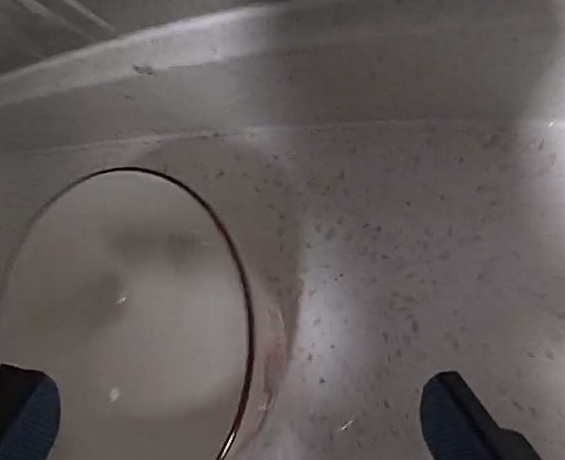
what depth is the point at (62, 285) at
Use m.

About 0.184 m

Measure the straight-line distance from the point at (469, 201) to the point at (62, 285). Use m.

About 0.154 m

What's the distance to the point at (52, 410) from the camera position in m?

About 0.097 m

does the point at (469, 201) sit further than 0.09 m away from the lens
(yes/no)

Yes

